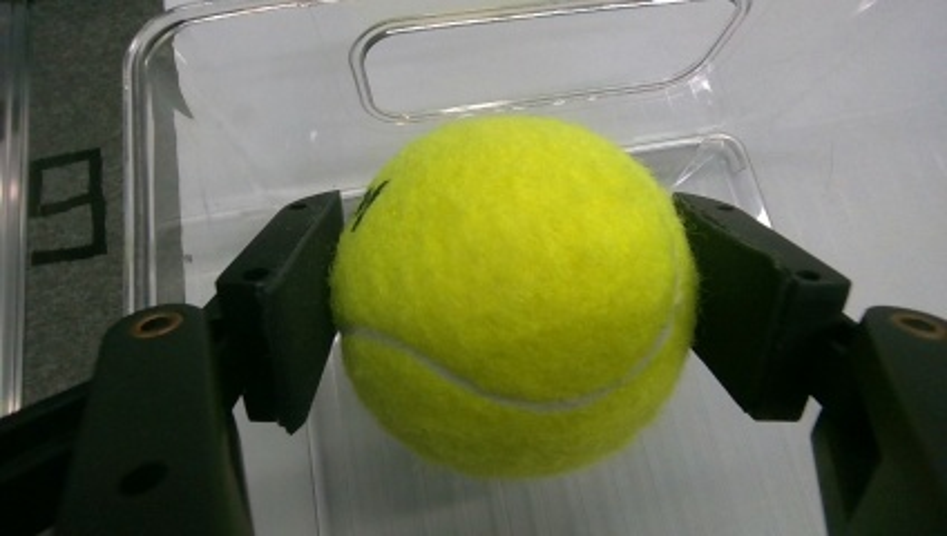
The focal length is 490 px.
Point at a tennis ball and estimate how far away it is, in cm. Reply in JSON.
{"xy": [548, 376], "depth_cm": 7.7}
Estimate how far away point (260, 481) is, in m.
0.126
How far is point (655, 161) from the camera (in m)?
0.159
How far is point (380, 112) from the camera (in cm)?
15.2
